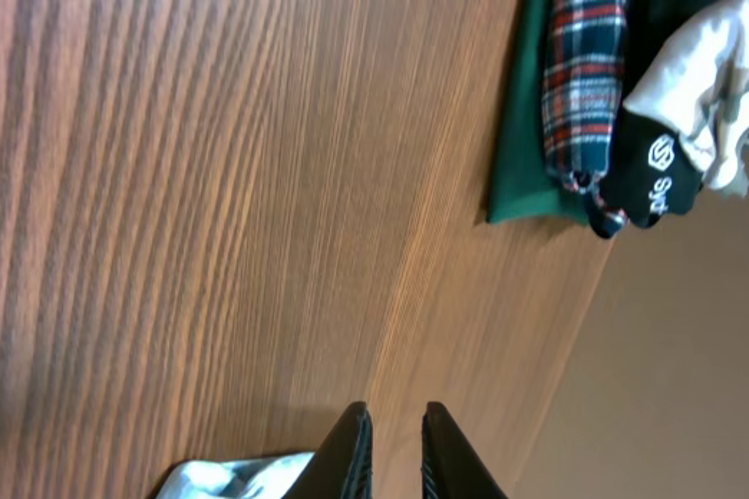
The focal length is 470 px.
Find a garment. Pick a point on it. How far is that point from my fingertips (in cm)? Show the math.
Where the fingertips would meet: pixel (396, 423), depth ≈ 9.5 cm
Garment: pixel (587, 26), depth ≈ 29.0 cm
Ahead = object depth − fingertip depth = 29.0 − 9.5 = 19.5 cm
Right of the fingertips ≈ 11.8 cm
Down from the fingertips ≈ -18.0 cm
Total distance = √(ahead² + right² + down²) = √(19.5² + 11.8² + (-18.0)²) = 29.0 cm
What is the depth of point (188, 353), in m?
0.243
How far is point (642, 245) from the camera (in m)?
0.569
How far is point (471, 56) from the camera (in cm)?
30.0
